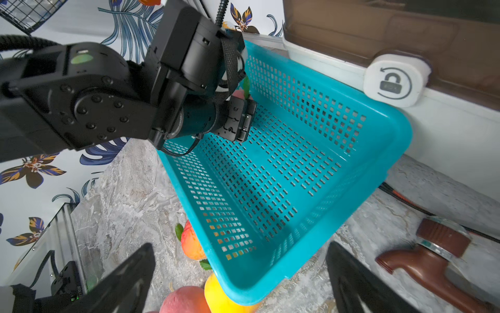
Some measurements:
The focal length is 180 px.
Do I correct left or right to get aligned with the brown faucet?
right
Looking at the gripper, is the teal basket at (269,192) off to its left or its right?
right
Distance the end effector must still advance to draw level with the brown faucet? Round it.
7 centimeters
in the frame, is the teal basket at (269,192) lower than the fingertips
no
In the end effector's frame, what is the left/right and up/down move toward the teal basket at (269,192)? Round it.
right 5 centimeters, down 11 centimeters
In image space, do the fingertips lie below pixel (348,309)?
no
